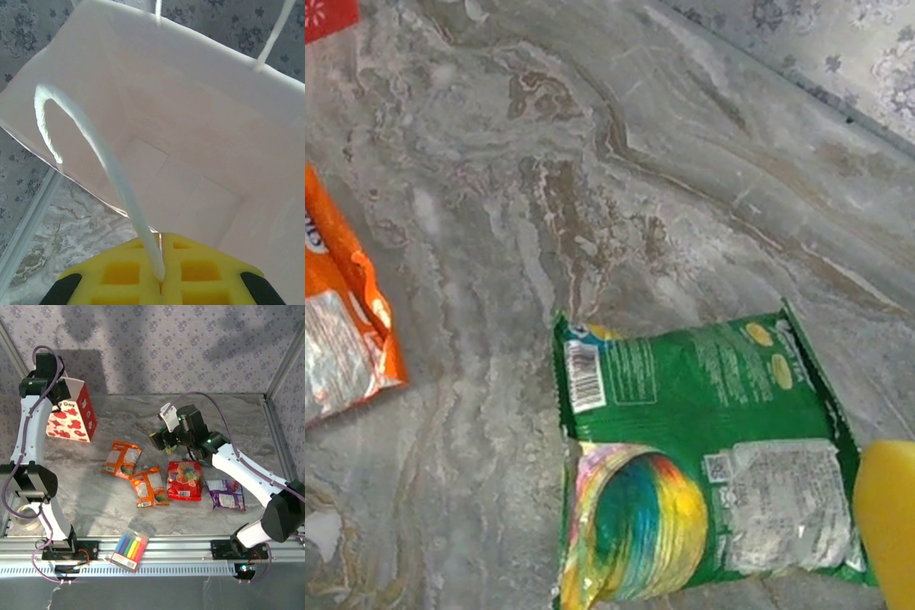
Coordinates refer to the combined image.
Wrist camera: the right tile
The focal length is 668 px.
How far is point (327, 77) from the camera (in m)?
0.444
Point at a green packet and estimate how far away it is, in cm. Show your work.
Pixel: (701, 455)
Edge pixels: (685, 330), (711, 580)
Apparent span = sqrt((711 - 685)^2 + (580 - 330)^2) = 251 px
Actual span ≈ 11.0 cm
Distance from the camera = focal length * actual span / apparent span = 668 * 11.0 / 251 = 29.3 cm
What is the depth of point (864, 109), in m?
0.485
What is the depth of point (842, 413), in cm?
32.1
